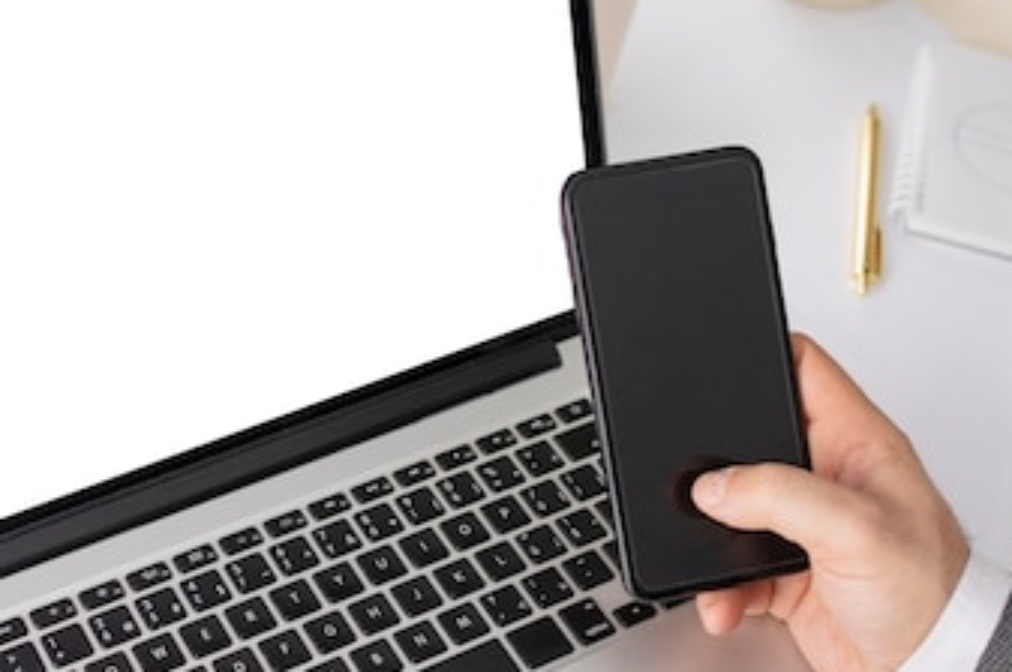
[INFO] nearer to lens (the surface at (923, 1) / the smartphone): The smartphone
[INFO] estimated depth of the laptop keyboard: 99.3 cm
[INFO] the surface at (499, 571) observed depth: 101.8 cm
